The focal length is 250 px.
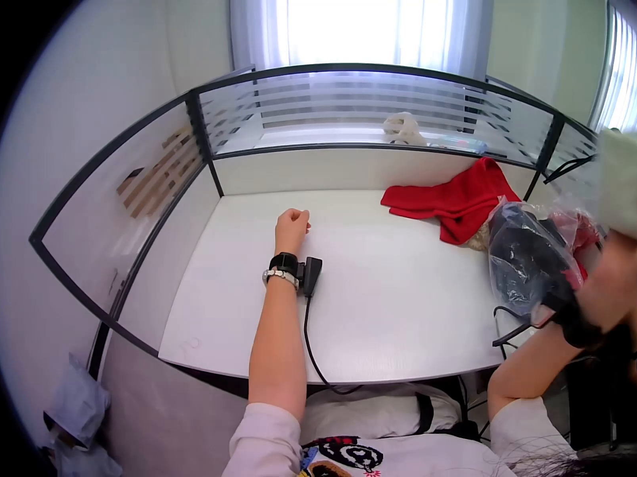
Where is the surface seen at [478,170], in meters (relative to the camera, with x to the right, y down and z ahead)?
(0.411, -0.190, 0.524)

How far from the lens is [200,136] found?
56.1 centimetres

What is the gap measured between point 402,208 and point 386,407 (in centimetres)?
45.7

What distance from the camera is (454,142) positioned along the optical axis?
73.3cm

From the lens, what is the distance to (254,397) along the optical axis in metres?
0.28

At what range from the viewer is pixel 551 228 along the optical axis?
1.125 ft

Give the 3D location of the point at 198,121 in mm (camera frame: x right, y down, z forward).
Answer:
(-325, -308, 538)

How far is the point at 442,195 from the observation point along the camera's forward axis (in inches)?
21.91

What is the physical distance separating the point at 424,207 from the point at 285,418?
53.4 cm

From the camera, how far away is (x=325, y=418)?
1.186ft

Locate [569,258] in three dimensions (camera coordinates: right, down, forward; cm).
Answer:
(49.2, 2.9, 29.0)

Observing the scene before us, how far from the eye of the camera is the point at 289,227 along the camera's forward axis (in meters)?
0.48

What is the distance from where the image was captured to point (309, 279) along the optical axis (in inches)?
16.94

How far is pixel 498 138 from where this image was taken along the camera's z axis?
728 mm

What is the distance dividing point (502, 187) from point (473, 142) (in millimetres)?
328

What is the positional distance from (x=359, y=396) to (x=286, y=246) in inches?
12.42
